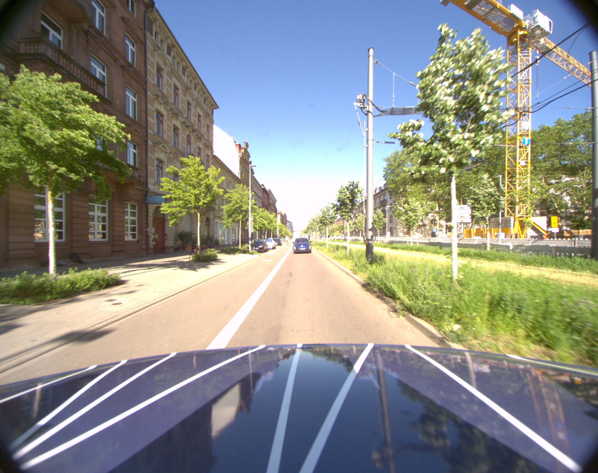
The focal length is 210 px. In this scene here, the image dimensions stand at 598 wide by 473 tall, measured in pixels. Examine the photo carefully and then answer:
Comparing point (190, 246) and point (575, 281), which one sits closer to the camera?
point (575, 281)

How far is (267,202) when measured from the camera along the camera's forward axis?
73.7 m

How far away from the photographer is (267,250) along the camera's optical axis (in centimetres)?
2496

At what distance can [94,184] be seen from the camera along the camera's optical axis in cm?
641

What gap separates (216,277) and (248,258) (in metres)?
7.95

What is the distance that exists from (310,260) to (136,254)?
12.4 meters

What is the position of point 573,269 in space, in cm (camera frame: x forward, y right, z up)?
(884, 1150, -131)

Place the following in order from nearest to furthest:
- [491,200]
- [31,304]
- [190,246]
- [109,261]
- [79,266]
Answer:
[31,304] → [79,266] → [109,261] → [491,200] → [190,246]

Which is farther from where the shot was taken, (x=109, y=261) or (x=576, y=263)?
(x=109, y=261)

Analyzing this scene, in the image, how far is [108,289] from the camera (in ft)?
21.6

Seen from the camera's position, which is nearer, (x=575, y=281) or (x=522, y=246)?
(x=575, y=281)

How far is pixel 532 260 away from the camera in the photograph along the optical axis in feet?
34.3

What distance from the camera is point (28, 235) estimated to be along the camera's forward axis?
29.2 feet

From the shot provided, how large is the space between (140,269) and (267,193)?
63.7 meters

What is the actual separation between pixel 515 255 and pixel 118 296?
1841 centimetres

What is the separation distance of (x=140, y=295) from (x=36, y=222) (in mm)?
8276

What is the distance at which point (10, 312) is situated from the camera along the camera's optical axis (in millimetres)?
4670

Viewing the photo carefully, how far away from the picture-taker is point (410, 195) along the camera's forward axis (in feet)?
141

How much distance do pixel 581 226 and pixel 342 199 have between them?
4961 cm

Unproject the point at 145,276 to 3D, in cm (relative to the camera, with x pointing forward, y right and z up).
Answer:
(864, -638, -156)

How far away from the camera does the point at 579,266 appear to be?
29.7 feet

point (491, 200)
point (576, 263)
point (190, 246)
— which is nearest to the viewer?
point (576, 263)

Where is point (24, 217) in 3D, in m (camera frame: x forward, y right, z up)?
(8.77, -11.52, 0.87)
